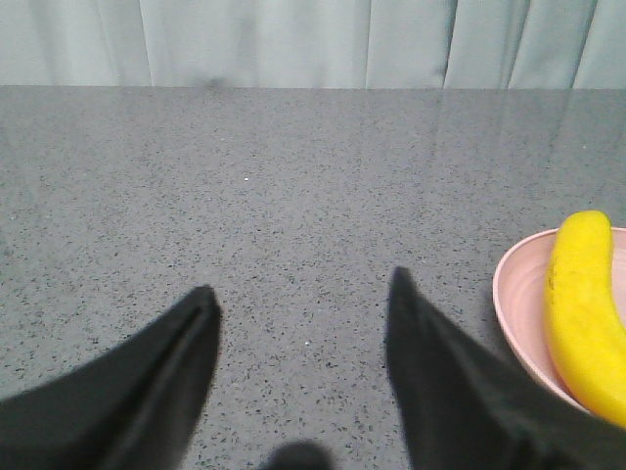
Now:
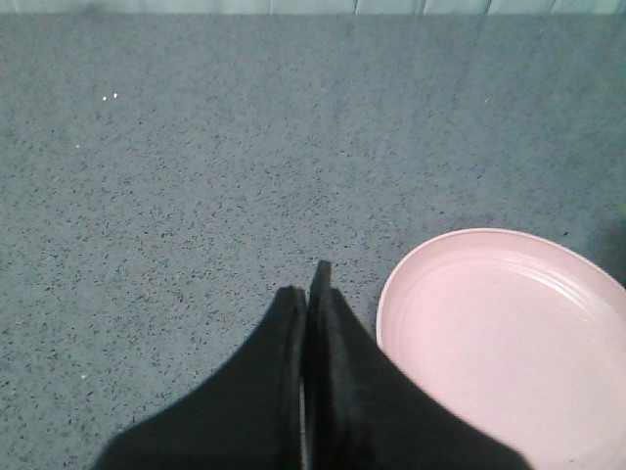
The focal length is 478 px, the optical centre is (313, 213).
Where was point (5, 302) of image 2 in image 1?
[131, 273]
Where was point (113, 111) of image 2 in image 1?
[230, 147]
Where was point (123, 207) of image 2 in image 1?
[238, 211]
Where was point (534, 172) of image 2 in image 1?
out of view
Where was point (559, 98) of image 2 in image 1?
out of view
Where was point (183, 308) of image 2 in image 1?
[294, 289]
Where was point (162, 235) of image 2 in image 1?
[274, 232]
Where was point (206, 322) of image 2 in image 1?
[318, 301]
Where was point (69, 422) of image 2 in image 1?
hidden
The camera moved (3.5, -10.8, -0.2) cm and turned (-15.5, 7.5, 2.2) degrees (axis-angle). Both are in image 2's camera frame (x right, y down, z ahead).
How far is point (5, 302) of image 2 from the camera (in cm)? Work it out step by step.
Same point in image 1: (131, 273)
Lens distortion: small
Without the rotation = (131, 273) rotated by (15.5, -7.5, -2.2) degrees = (55, 151)
Disparity in y = 151 − 302 = -151 px
Pixels from centre = 151 − 213 = -62 px
Depth = (focal length × move down − pixels from centre × move ahead) ÷ disparity = (478 × (-10.8) − (-62) × (-0.2)) ÷ (-151) = (-5162.4 − 12.4) ÷ (-151) = -5174.8 ÷ (-151) = 34.3 cm
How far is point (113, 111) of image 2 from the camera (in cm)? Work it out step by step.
Same point in image 1: (230, 147)
Lens distortion: small
Without the rotation = (230, 147) rotated by (15.5, -7.5, -2.2) degrees = (148, 7)
Disparity in y = 7 − 111 = -104 px
Pixels from centre = 7 − 213 = -206 px
Depth = (focal length × move down − pixels from centre × move ahead) ÷ disparity = (478 × (-10.8) − (-206) × (-0.2)) ÷ (-104) = (-5162.4 − 41.2) ÷ (-104) = -5203.6 ÷ (-104) = 50.0 cm
